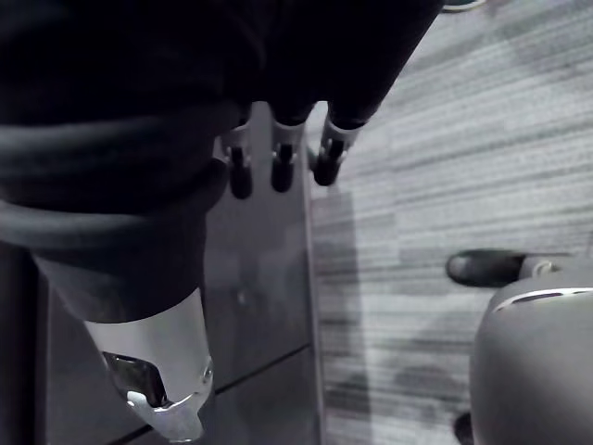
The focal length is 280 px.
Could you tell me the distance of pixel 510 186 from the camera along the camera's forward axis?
49.0cm

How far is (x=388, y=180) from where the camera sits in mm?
582

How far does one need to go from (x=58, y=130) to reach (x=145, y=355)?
0.06 metres

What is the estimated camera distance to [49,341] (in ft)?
0.53

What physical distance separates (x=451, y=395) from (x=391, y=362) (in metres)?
0.11

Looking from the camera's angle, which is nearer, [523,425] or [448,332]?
[523,425]

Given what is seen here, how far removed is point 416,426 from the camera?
1.717ft

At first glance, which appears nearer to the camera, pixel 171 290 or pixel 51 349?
pixel 171 290

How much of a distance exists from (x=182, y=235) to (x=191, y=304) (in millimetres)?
26

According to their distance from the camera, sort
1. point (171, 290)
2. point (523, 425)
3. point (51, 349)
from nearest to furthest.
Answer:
point (171, 290)
point (523, 425)
point (51, 349)

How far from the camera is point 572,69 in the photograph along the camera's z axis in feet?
1.49

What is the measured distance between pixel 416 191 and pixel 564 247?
24.6 centimetres

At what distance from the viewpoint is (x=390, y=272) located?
0.56 m

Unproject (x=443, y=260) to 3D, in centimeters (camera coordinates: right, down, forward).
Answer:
(29.0, 5.5, 52.4)

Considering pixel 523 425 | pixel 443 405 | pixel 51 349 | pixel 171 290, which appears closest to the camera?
pixel 171 290

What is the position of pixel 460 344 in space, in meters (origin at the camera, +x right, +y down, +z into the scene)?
(0.307, 0.202, 0.497)

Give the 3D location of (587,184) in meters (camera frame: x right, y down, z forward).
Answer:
(0.482, -0.076, 0.441)

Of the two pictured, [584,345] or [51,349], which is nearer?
[584,345]

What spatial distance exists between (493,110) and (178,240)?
64.1cm

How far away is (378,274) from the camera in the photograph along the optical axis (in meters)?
0.58

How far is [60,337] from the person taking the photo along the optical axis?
0.541 feet

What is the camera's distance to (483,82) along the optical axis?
52.0 cm

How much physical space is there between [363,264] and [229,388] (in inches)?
15.70
